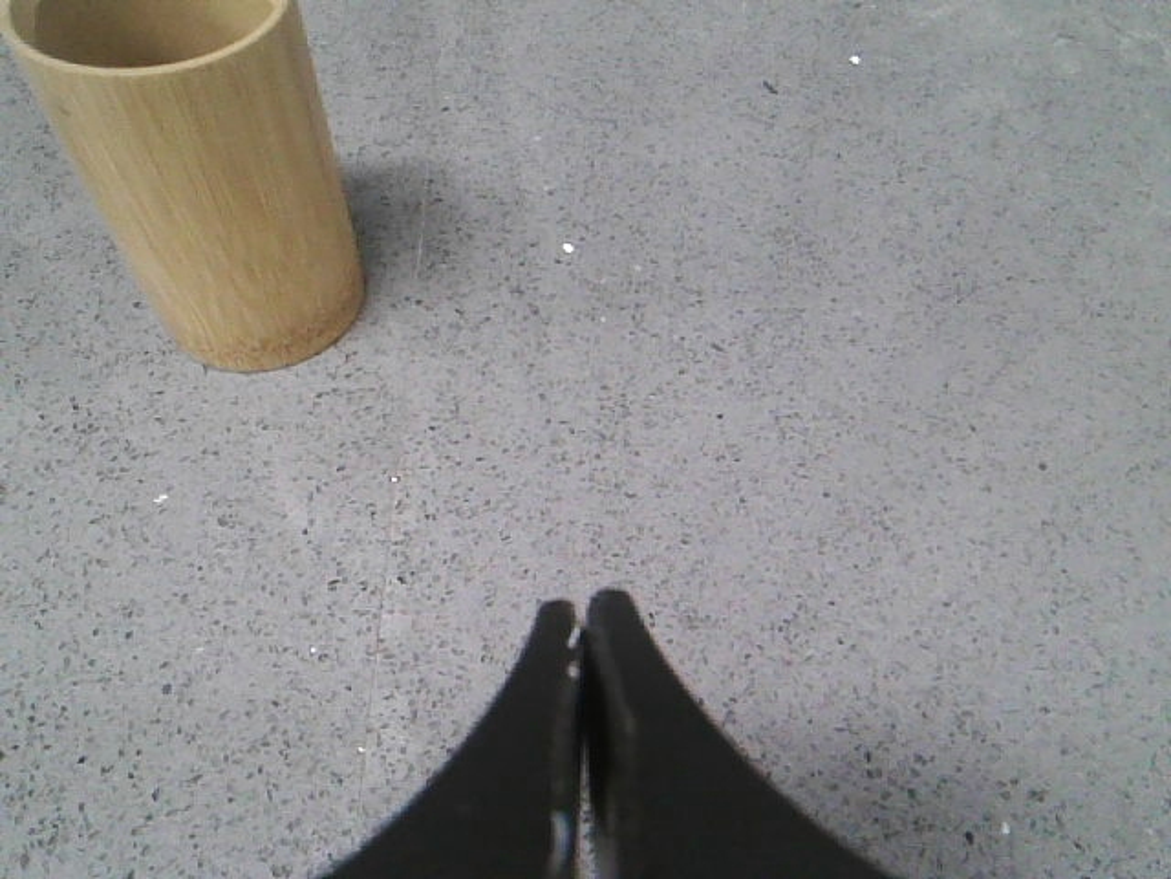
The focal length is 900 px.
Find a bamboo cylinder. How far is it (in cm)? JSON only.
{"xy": [185, 110], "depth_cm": 24.0}
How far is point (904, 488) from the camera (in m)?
0.325
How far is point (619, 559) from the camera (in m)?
0.304
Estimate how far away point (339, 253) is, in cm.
31.7
